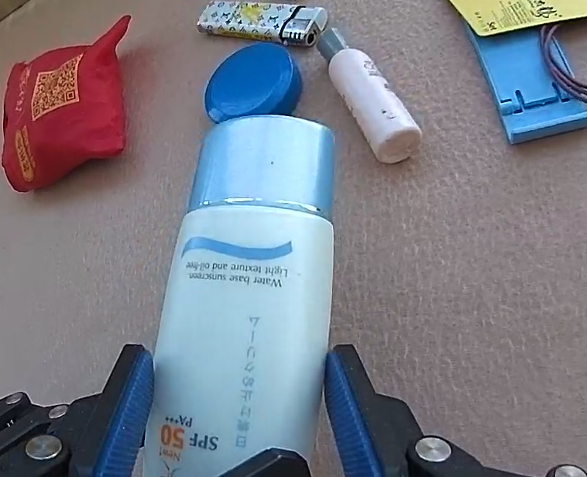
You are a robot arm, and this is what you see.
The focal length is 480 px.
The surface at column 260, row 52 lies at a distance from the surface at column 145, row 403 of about 176 mm.
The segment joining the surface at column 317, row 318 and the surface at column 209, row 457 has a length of 45 mm.
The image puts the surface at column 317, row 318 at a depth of 121 mm.
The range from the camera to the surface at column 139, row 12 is 310 mm.
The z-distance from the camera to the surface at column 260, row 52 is 223 mm.
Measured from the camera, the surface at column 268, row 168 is 129 mm away.
